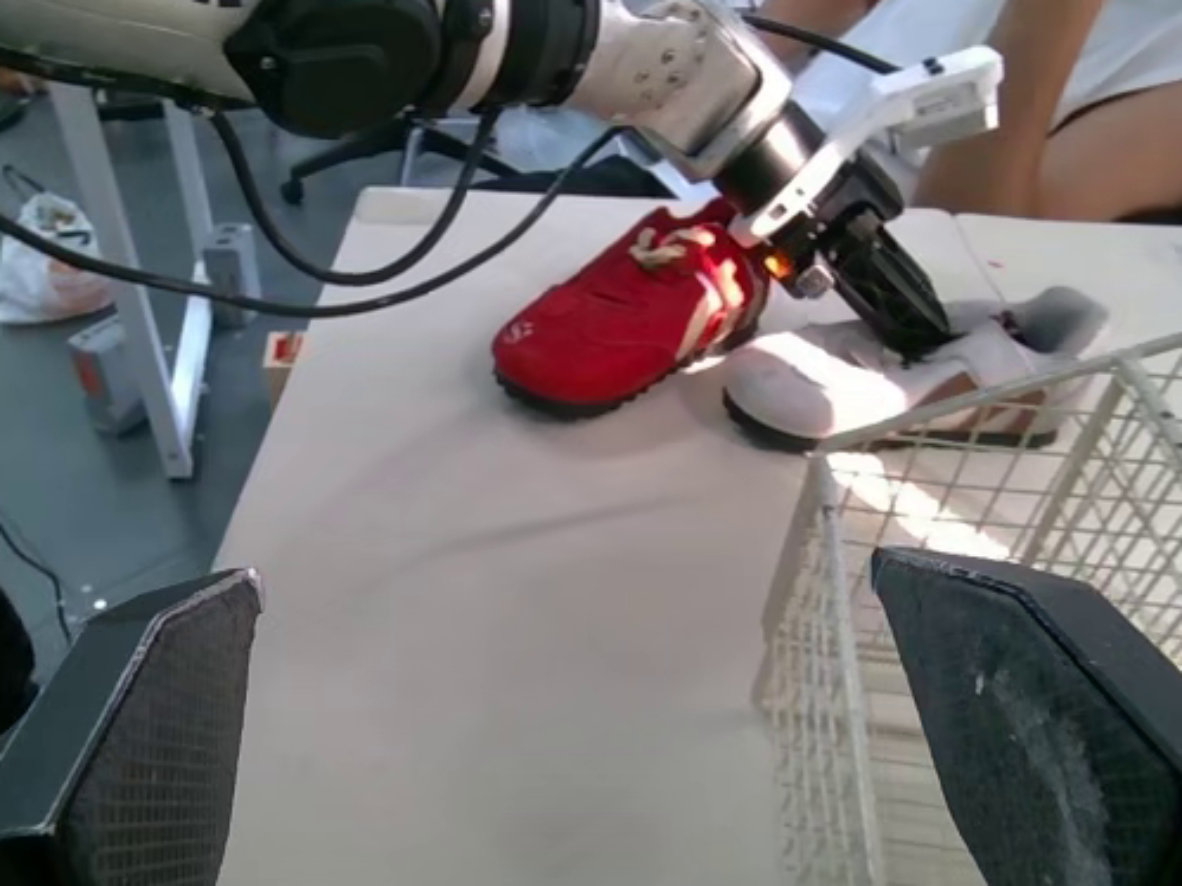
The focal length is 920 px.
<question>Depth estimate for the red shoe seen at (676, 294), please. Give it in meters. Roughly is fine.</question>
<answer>roughly 0.43m</answer>
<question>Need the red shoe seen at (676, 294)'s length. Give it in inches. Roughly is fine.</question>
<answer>roughly 5in</answer>
